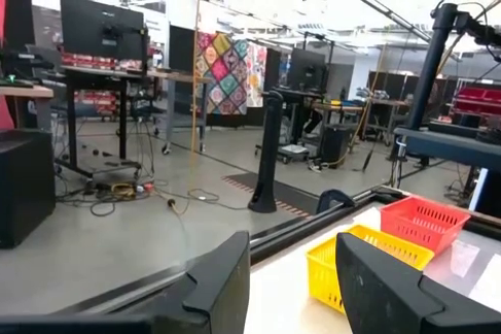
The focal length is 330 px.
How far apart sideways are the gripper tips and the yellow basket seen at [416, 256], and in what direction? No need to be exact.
Right 19 cm

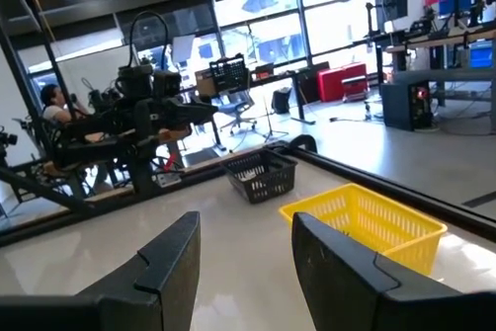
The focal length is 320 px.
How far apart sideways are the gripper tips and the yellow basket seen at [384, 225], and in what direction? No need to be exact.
Right 18 cm

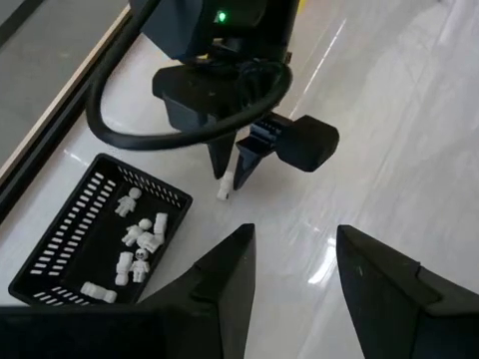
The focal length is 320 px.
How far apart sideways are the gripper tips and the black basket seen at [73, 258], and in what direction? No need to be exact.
Left 22 cm

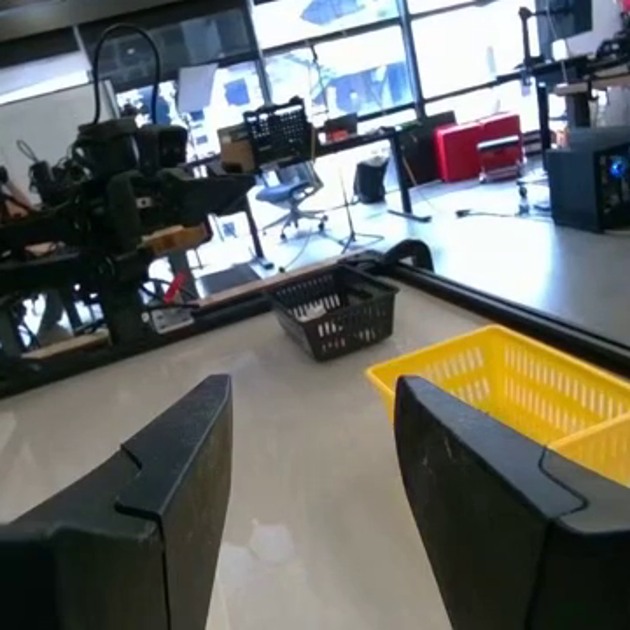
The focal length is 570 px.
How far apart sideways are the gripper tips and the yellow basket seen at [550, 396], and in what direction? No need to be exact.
Right 18 cm

